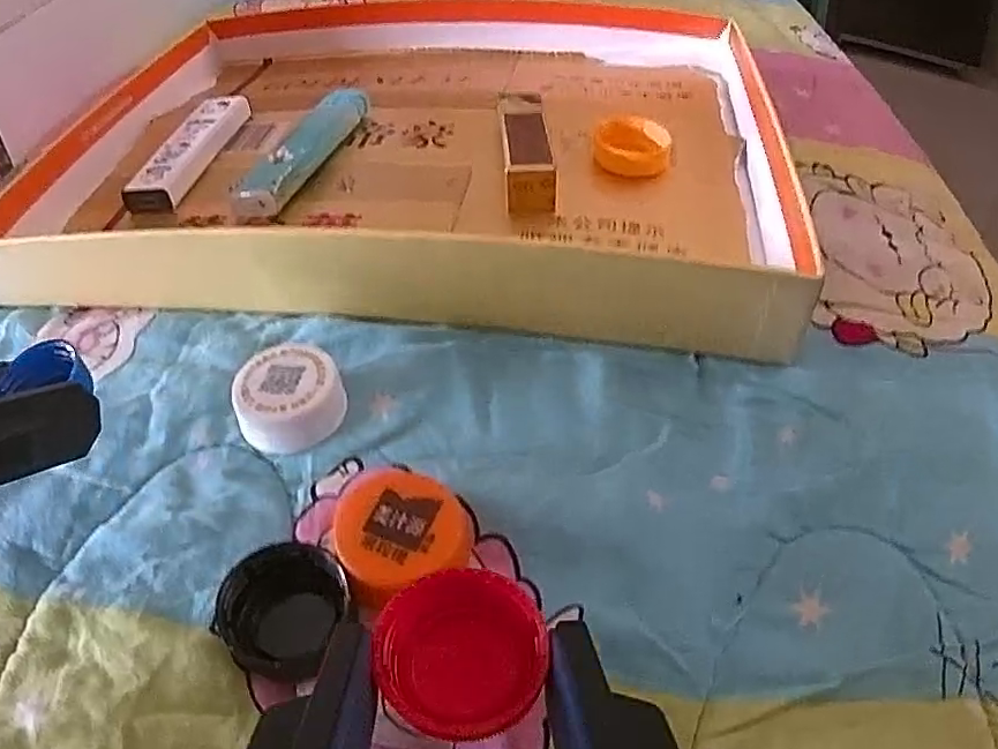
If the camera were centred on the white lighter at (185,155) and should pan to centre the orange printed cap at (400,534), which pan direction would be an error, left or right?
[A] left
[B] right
A

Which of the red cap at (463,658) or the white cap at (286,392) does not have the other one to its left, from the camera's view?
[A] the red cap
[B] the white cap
B

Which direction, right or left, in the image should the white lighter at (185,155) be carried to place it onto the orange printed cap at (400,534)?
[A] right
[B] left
A

